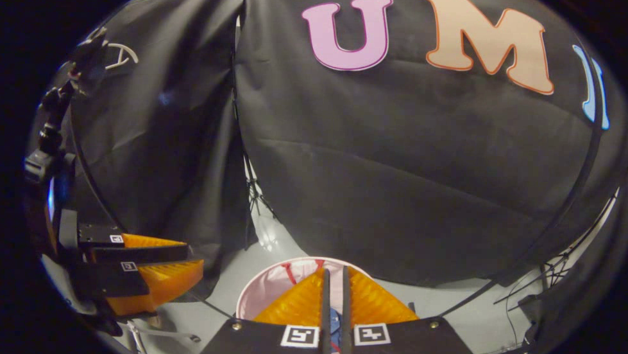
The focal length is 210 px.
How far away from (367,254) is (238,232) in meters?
0.69

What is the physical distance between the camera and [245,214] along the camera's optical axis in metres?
1.04

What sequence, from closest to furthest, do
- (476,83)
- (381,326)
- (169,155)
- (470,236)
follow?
(381,326) < (476,83) < (470,236) < (169,155)

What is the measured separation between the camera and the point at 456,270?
572mm

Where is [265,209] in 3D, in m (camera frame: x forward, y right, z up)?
(1.265, -0.314, -0.233)

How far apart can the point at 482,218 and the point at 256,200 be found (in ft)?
3.31

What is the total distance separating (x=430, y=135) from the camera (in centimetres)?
44.0

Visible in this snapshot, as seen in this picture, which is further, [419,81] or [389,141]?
[389,141]

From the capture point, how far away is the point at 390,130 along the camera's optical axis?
497 millimetres

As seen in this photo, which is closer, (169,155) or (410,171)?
(410,171)

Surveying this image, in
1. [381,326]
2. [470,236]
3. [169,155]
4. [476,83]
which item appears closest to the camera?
[381,326]

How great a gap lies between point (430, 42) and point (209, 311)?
1541mm

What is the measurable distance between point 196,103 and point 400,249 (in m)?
0.97

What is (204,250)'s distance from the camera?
0.93 metres

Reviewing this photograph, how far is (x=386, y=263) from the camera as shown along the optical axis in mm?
744

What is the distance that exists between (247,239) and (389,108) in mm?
1082

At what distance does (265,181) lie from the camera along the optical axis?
0.89m

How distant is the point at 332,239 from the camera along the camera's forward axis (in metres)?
0.84

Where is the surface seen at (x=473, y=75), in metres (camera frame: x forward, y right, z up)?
(0.301, 0.351, 0.273)

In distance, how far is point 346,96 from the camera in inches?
20.50

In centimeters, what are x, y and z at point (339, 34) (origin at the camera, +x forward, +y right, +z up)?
(43.7, 5.5, 45.4)

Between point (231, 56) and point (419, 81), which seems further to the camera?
point (231, 56)

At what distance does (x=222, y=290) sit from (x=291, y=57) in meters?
1.30
